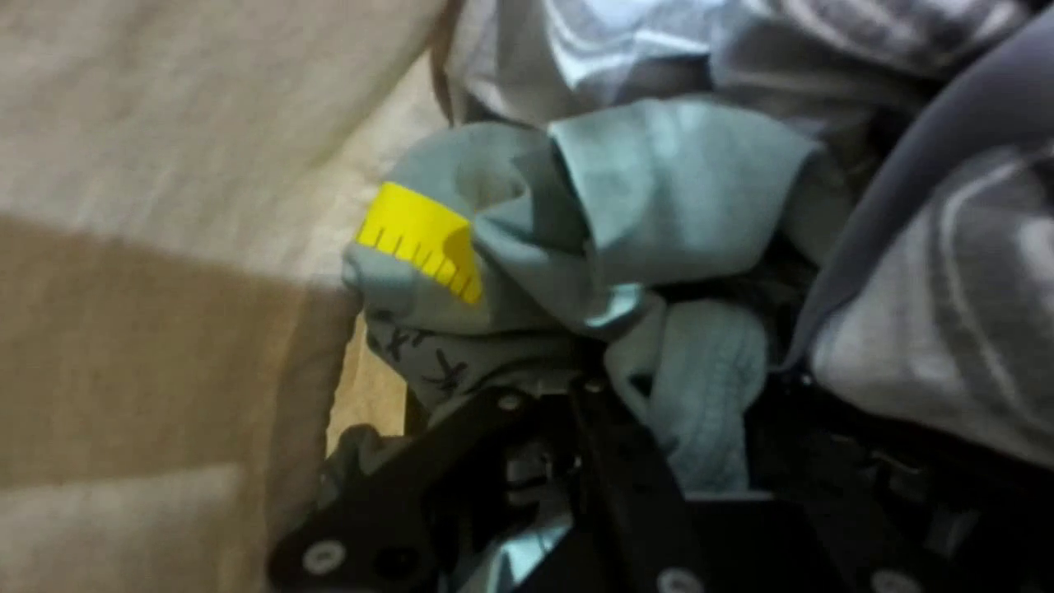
How long is the yellow strip located at (419, 239) from one end to the other?
0.031 m
What's the camera depth reading for the yellow strip located at (419, 239)?
0.150 m
Ignore everything else; how wide is the yellow strip located at (419, 239)?
0.017 m
